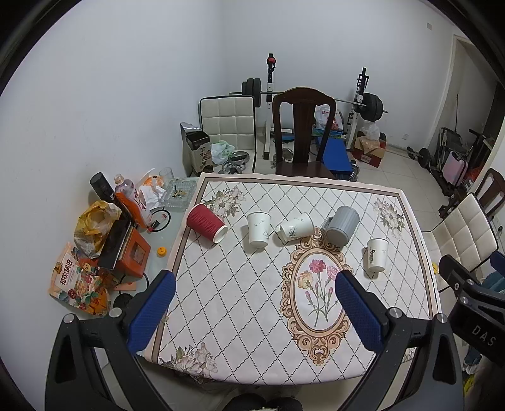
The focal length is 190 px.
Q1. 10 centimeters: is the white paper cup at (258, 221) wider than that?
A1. no

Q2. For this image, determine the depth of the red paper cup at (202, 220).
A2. approx. 56.6 centimeters

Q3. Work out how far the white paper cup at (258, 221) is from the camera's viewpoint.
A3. approx. 57.1 centimeters

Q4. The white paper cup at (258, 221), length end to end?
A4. approx. 10.6 centimeters

